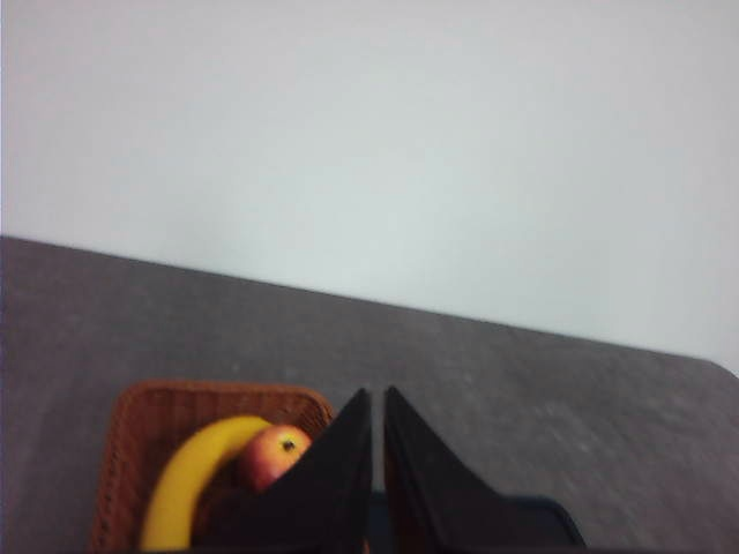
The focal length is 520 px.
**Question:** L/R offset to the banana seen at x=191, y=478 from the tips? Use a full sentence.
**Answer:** Relative to the jaws, the side-to-side position of the banana seen at x=191, y=478 is 153 mm left.

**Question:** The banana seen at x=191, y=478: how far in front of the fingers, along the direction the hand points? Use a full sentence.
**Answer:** Depth-wise, along the approach, the banana seen at x=191, y=478 lies in front of the fingers by 238 mm.

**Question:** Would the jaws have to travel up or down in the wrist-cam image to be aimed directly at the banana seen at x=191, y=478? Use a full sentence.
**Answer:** In my own camera frame, to point at the banana seen at x=191, y=478 I have to go down.

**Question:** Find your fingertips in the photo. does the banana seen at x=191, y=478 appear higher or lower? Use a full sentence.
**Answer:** In the photo, the banana seen at x=191, y=478 appears lower than the fingertips.

